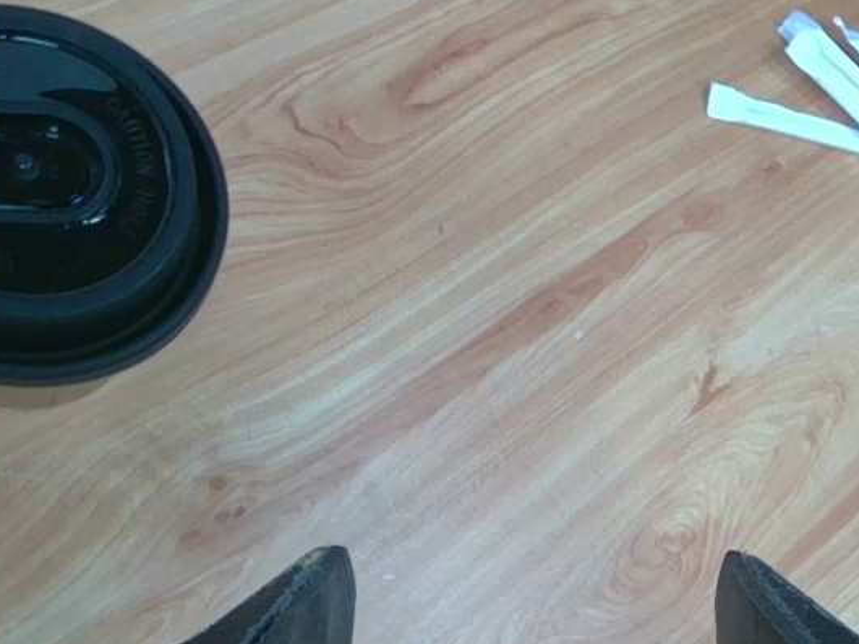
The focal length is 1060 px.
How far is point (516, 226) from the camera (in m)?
0.400
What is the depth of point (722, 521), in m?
0.415
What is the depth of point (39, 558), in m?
0.307
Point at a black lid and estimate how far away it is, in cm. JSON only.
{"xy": [2, 159], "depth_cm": 22.6}
